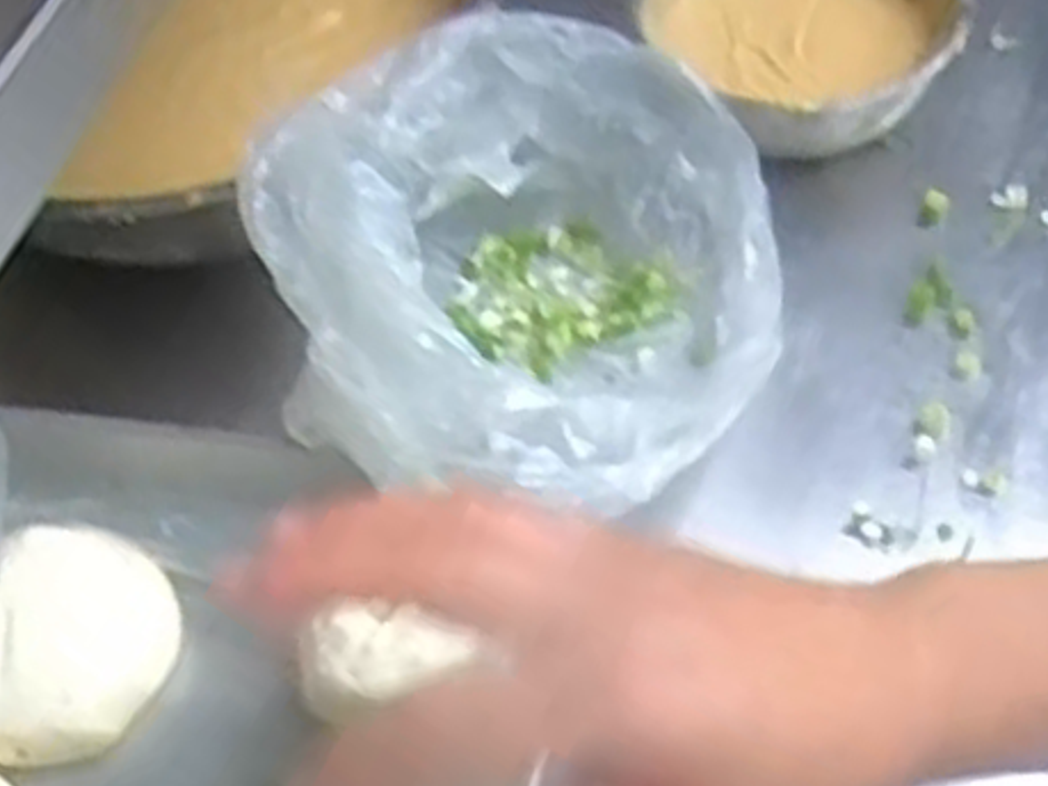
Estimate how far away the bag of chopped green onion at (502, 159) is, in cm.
67.4
